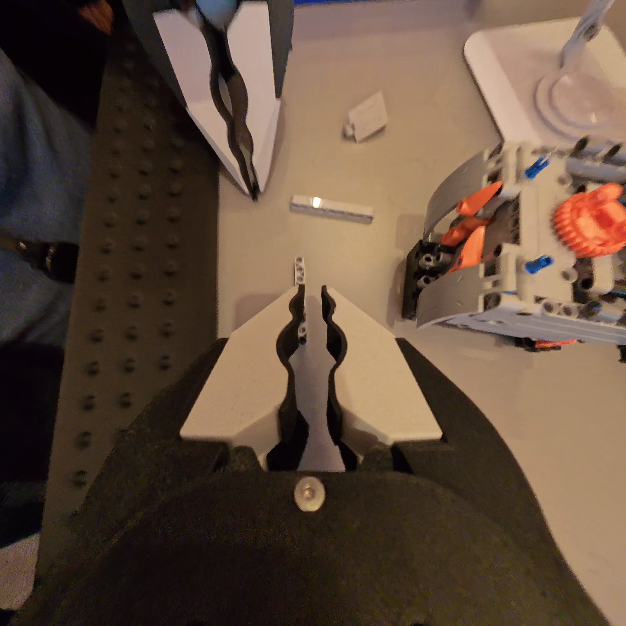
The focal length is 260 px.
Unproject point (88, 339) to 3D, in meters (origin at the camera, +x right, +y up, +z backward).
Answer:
(-0.151, -0.018, -0.176)

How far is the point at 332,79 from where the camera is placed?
26.2 centimetres

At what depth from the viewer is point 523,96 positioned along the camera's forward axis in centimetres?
25.9

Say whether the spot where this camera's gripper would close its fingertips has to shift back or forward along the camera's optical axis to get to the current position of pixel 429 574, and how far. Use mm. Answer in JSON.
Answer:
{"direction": "back", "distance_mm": 112}

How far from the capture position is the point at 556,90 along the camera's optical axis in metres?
0.251

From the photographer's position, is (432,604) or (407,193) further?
(407,193)

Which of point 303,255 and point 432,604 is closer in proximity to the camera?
point 432,604

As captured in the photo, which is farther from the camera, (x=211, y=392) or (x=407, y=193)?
(x=407, y=193)

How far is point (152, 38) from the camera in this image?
15.0 centimetres

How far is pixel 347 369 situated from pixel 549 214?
0.122 metres

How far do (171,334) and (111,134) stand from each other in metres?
0.177

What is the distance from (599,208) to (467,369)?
0.408 feet

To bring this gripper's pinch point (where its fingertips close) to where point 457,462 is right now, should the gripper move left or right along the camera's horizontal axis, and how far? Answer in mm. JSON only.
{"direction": "right", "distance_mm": 32}

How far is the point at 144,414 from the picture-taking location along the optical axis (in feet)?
0.223

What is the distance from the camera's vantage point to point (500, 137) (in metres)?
0.252

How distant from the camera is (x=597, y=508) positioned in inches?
6.98

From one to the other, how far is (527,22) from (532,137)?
0.161m

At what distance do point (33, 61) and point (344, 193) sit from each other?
307 millimetres

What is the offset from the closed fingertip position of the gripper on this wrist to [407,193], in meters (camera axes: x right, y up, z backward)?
(0.083, 0.091, -0.081)

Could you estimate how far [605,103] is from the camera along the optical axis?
0.249 m

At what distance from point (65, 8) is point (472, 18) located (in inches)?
15.71

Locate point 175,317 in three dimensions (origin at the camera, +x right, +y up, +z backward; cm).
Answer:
(-9.5, -0.3, -18.1)

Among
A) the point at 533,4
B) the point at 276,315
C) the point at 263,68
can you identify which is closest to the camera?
the point at 276,315

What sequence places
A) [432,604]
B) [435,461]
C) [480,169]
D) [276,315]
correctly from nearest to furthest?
[432,604] < [435,461] < [276,315] < [480,169]

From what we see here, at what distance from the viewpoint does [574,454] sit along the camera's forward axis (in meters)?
0.185

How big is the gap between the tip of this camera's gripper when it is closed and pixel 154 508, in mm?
120

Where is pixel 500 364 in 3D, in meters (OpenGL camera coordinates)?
(0.143, -0.039, -0.200)
